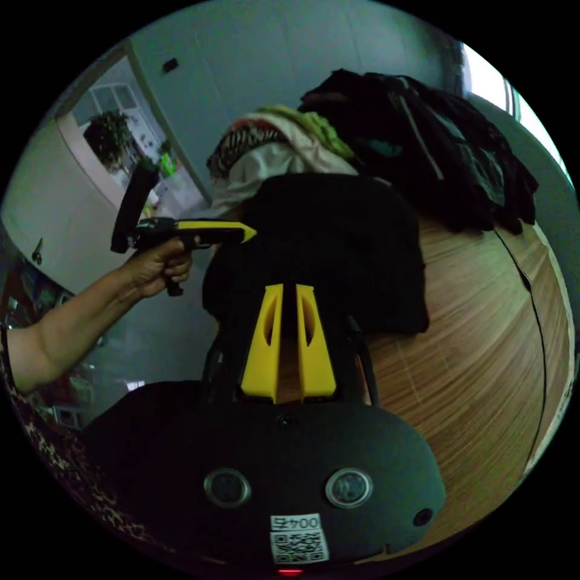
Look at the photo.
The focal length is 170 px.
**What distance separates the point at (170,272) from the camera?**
19cm

